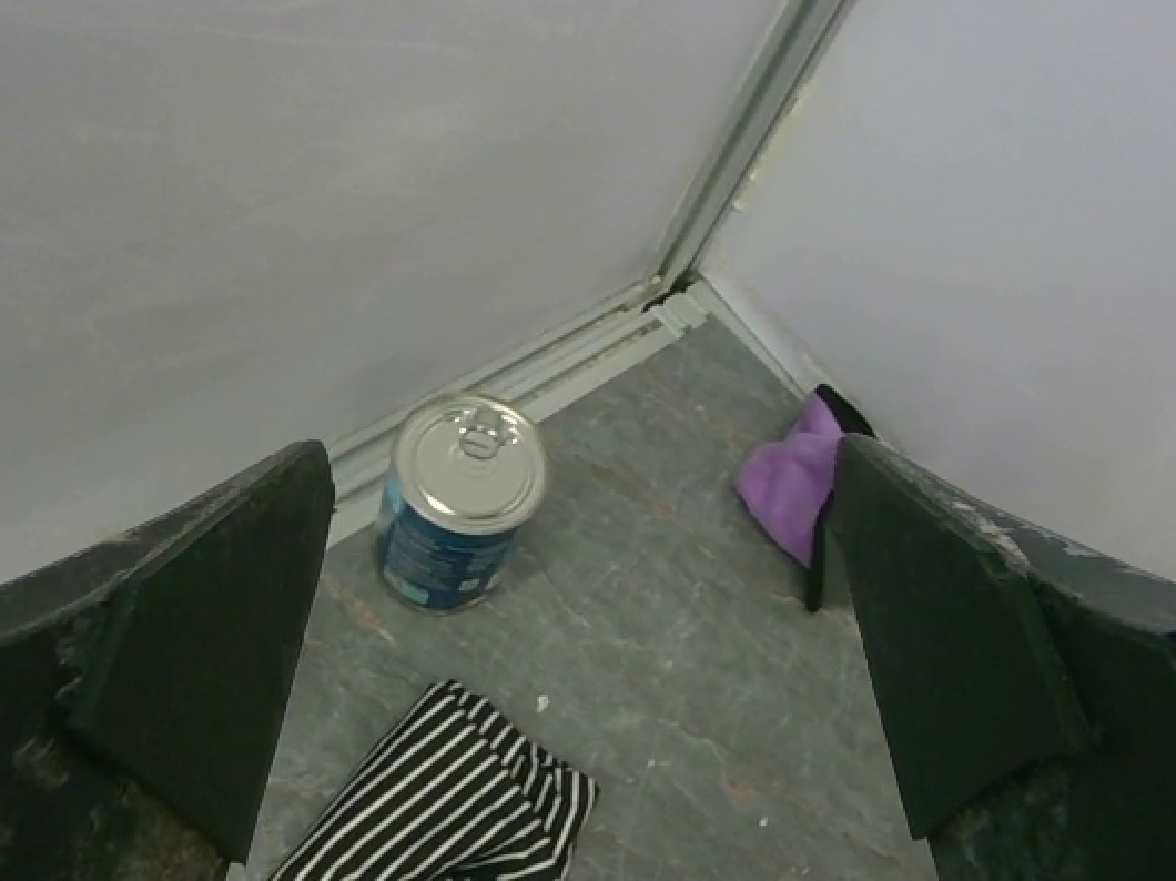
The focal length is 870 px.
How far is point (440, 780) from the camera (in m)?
0.425
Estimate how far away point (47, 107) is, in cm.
28.3
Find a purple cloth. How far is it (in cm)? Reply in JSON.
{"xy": [788, 476], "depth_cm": 59.1}
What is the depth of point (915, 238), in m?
0.610
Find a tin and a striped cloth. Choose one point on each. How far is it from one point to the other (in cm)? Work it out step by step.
Tin: at (469, 476), depth ≈ 45.1 cm
Striped cloth: at (453, 797), depth ≈ 42.2 cm
Gap across the image ≈ 15.4 cm
Depth gap = 45.1 - 42.2 = 2.9 cm
Total distance = √(gap across the image² + depth gap²) = √(15.4² + 2.9²) = 15.7 cm
